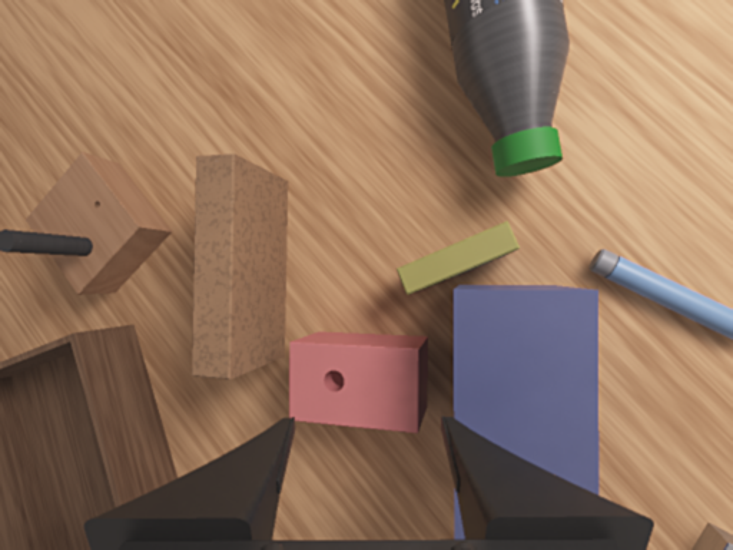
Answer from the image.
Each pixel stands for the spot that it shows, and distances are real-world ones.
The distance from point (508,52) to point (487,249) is 0.084 meters.
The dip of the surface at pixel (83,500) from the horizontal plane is 0°.
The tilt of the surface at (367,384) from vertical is 90°.
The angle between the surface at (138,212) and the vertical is 1°.
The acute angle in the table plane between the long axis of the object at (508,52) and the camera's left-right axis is 81°.
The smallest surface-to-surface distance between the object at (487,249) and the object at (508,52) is 0.025 meters.
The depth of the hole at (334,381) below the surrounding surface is 0.011 meters.
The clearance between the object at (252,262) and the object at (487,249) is 0.075 meters.
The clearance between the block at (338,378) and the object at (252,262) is 0.021 meters.
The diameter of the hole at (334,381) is 0.011 meters.
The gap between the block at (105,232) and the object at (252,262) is 0.061 meters.
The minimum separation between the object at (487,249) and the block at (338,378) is 0.025 meters.
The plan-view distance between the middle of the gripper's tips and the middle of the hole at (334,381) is 0.037 meters.
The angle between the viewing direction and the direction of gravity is 14°.
